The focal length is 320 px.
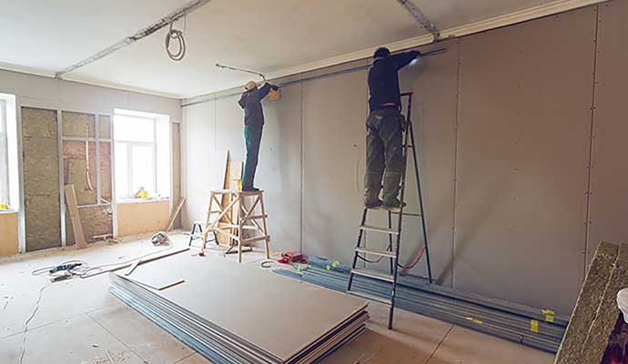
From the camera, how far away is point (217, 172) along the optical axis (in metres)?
5.82

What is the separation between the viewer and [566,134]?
2680 millimetres

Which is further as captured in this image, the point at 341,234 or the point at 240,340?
the point at 341,234

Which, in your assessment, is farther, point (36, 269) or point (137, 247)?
point (137, 247)

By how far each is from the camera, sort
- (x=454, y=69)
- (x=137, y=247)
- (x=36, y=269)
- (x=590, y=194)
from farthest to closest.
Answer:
(x=137, y=247), (x=36, y=269), (x=454, y=69), (x=590, y=194)

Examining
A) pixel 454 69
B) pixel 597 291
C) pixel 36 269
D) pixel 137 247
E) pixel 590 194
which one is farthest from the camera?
pixel 137 247

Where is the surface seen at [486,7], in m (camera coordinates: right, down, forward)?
(1.47, -1.49, 2.73)

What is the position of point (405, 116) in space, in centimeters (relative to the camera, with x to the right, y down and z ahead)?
(102, -72, 355)

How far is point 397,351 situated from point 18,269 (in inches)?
185

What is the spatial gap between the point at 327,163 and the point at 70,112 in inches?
168

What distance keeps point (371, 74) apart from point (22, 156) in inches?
201

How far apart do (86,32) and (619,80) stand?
4.83m

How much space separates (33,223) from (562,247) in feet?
22.0

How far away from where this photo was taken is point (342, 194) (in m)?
4.12

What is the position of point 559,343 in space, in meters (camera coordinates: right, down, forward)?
(1.82, 1.20, 2.37)

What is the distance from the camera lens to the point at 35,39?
11.5 ft

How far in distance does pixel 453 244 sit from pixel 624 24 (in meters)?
2.22

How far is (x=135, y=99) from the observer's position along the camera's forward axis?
5.83 m

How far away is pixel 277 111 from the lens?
15.9 feet

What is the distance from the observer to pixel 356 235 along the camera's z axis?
13.1 feet

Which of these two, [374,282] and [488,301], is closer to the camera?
[488,301]

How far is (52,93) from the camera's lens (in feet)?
16.1

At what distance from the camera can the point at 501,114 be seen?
2969 mm
